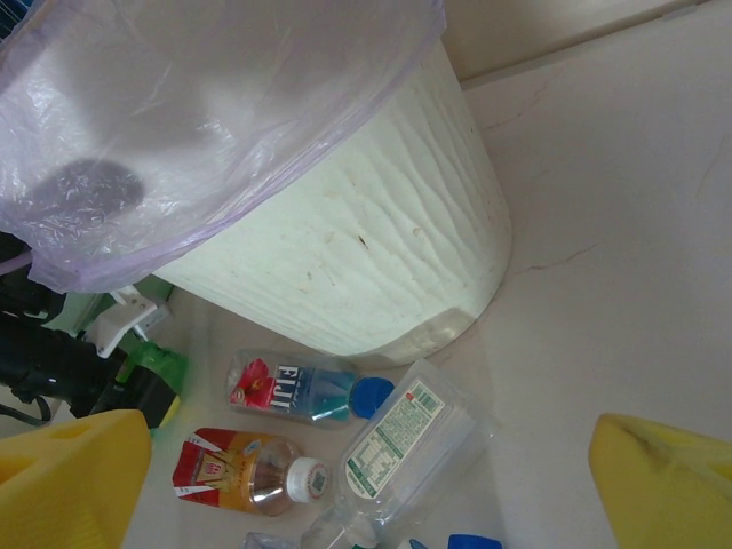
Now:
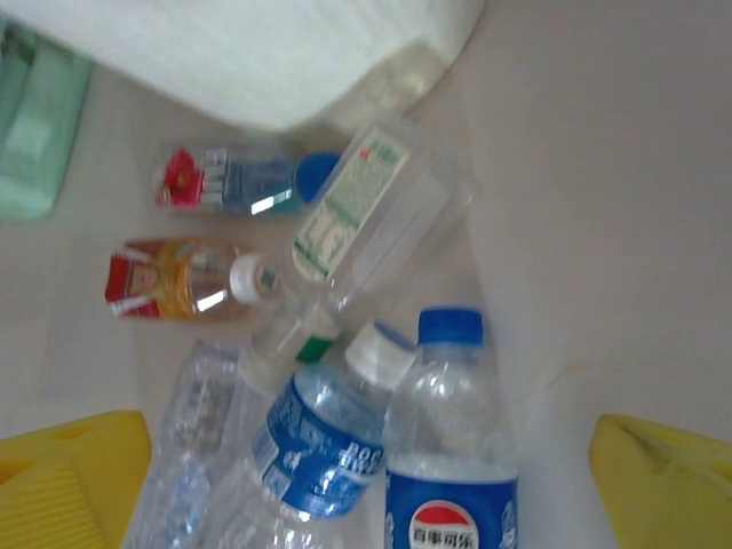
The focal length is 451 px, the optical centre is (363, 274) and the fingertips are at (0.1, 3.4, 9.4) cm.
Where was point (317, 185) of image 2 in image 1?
[369, 406]
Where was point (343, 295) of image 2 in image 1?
[387, 514]
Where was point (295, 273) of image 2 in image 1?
[346, 487]
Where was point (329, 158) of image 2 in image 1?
[380, 382]
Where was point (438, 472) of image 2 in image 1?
out of view
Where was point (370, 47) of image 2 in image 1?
[419, 313]
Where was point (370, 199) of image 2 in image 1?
[412, 436]
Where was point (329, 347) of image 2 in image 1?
out of view
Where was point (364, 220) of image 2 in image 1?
[406, 452]
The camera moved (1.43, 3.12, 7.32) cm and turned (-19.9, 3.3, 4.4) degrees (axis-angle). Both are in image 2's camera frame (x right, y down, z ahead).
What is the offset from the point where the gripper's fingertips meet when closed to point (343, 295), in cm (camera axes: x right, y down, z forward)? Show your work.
Match in image 1: (387, 514)
Lens distortion: small
Corrected for the turn = (387, 514) rotated by (19.9, -3.3, -4.4) degrees = (370, 337)
Parallax in y = 337 - 295 = 42 px
Pixels from centre = 337 - 274 = 63 px
Depth = (focal length × move down - pixels from centre × move ahead) / parallax = (451 × 3.12 - 63 × 7.32) / 42 = (1407.12 - 461.16) / 42 = 945.96 / 42 = 22.5 cm
Right of the camera = (x - centre x) × depth / focal length = (343 - 363) × 22.5 / 451 = -1.0 cm
Down from the camera = (y - centre y) × depth / focal length = (295 - 274) × 22.5 / 451 = 1.0 cm
Offset = (right, down, depth) - fingertips = (-1.0, 1.0, 22.5) - (0.1, 3.4, 9.4) = (-1.1, -2.4, 13.1) cm
Between the fingers? no
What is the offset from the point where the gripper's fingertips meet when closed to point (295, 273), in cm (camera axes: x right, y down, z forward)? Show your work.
Match in image 1: (346, 487)
Lens distortion: small
Corrected for the turn = (346, 487) rotated by (19.9, -3.3, -4.4) degrees = (332, 318)
Parallax in y = 318 - 273 = 45 px
Pixels from centre = 318 - 274 = 44 px
Depth = (focal length × move down - pixels from centre × move ahead) / parallax = (451 × 3.12 - 44 × 7.32) / 45 = (1407.12 - 322.08) / 45 = 1085.04 / 45 = 24.1 cm
Right of the camera = (x - centre x) × depth / focal length = (295 - 363) × 24.1 / 451 = -3.6 cm
Down from the camera = (y - centre y) × depth / focal length = (273 - 274) × 24.1 / 451 = -0.1 cm
Offset = (right, down, depth) - fingertips = (-3.6, -0.1, 24.1) - (0.1, 3.4, 9.4) = (-3.7, -3.5, 14.7) cm
Between the fingers? no
